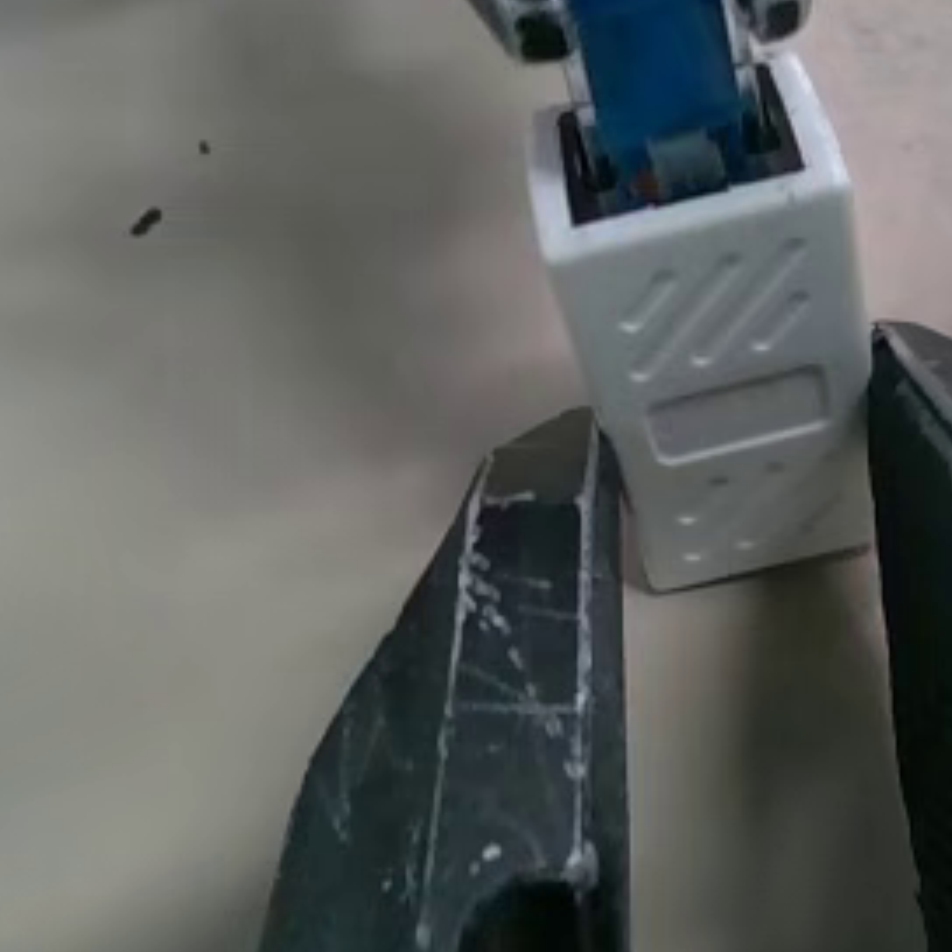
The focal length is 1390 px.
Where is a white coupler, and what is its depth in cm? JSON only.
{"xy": [705, 355], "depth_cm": 9.0}
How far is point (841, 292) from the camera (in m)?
0.088
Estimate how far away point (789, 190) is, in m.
0.083
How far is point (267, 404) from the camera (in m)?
0.118
